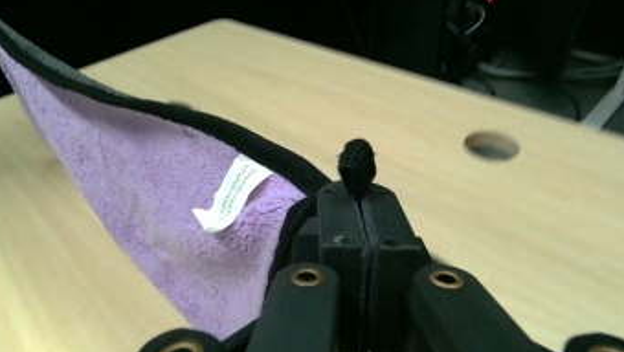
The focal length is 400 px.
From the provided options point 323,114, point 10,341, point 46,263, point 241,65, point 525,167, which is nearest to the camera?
point 10,341

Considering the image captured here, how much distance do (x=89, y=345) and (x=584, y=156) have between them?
16.51 inches

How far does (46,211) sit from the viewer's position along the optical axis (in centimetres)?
34.9

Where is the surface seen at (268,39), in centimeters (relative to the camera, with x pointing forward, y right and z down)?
(63.2, -6.8, -21.5)

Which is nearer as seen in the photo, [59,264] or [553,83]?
[59,264]

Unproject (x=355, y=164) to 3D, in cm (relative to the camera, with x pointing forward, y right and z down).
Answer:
(9.6, 1.0, -0.3)

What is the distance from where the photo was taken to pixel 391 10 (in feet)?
5.497

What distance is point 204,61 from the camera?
581mm

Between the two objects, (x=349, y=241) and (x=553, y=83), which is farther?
(x=553, y=83)

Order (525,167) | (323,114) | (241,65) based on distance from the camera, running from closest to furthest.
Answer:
(525,167) → (323,114) → (241,65)

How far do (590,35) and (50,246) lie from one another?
2.475 metres

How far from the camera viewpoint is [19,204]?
360 mm

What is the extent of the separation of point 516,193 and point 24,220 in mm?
417

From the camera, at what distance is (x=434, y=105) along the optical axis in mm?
442

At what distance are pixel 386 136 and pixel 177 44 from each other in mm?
413

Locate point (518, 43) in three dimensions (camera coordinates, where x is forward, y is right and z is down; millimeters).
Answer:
(1869, 969, -625)

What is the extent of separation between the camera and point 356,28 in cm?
179.1

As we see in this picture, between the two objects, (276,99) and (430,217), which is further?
(276,99)

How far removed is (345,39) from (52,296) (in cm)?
170.3

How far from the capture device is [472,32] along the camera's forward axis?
1.854 meters

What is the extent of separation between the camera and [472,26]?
182.8cm

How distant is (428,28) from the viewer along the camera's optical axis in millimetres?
1621

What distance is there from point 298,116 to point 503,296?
10.80 inches
